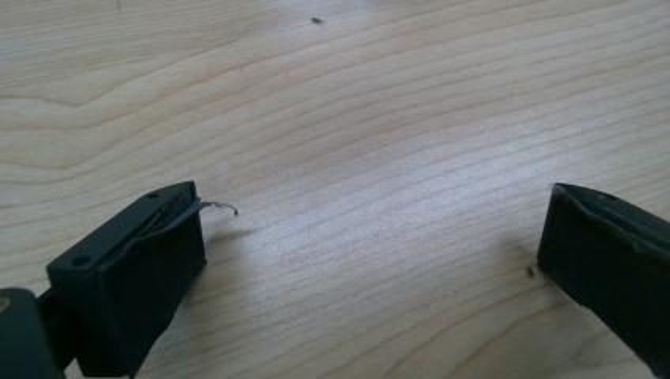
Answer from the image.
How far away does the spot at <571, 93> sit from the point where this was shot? 13.8 centimeters from the camera.
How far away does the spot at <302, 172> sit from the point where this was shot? 12.7 centimeters from the camera.
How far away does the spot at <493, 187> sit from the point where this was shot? 12.4 centimeters from the camera.
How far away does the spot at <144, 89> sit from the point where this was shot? 14.1 centimeters from the camera.
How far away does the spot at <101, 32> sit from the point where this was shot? 15.4 centimeters from the camera.
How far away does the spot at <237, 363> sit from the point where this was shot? 10.4 centimeters from the camera.
